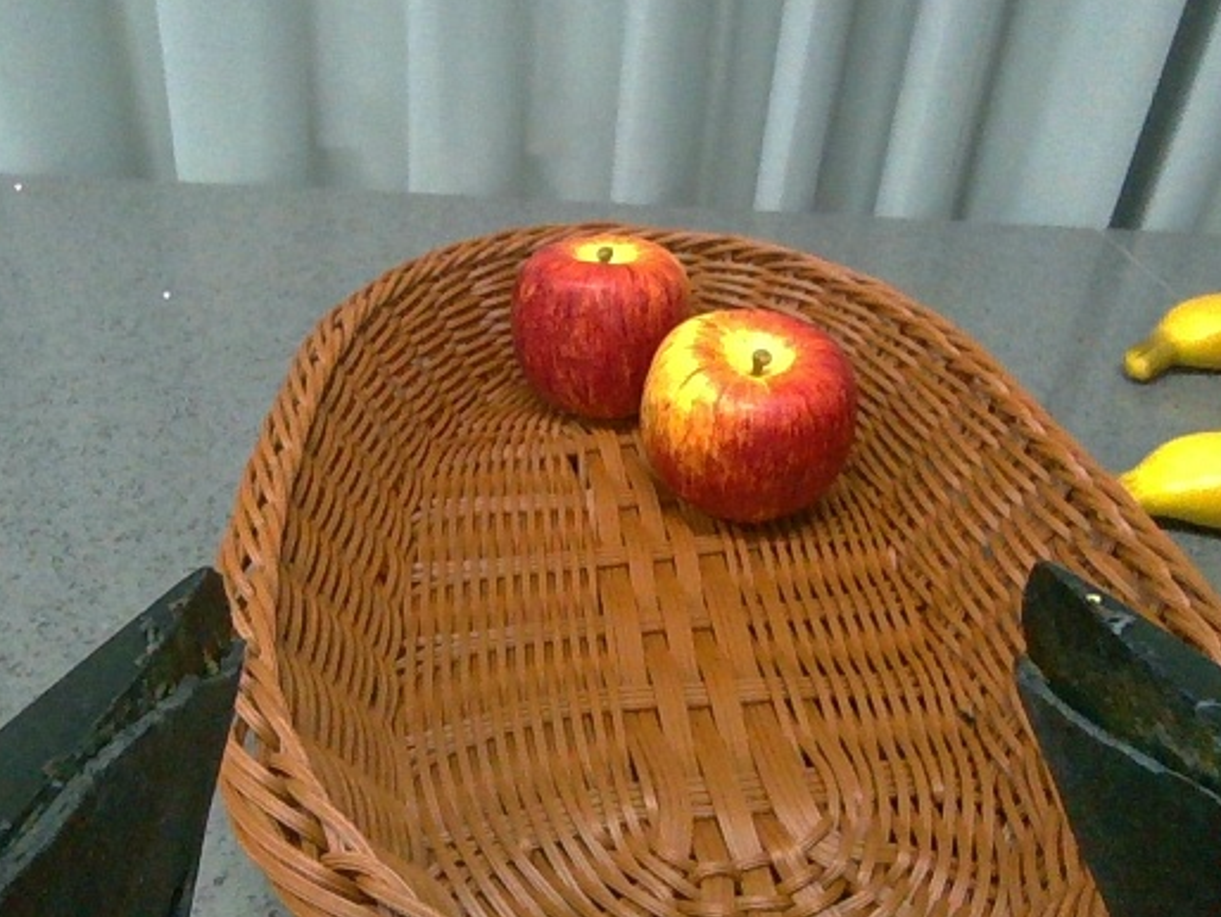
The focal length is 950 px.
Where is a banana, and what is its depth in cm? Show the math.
Position in the image: (1215, 331)
Edge pixels: (1202, 296), (1206, 367)
Span in the image = √((1206 − 1202)² + (367 − 296)²) = 71 px
Real span ≈ 3.6 cm
Distance = focal length × real span / span in the image = 950 × 3.6 / 71 = 48.2 cm
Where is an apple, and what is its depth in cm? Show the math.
Position in the image: (749, 402)
Edge pixels: (642, 415), (856, 415)
Span in the image = 856 − 642 = 214 px
Real span ≈ 6.7 cm
Distance = focal length × real span / span in the image = 950 × 6.7 / 214 = 29.7 cm
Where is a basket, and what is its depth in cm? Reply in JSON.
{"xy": [549, 699], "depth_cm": 26.1}
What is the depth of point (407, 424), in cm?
35.4
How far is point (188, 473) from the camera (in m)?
0.368
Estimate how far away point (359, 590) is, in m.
0.270
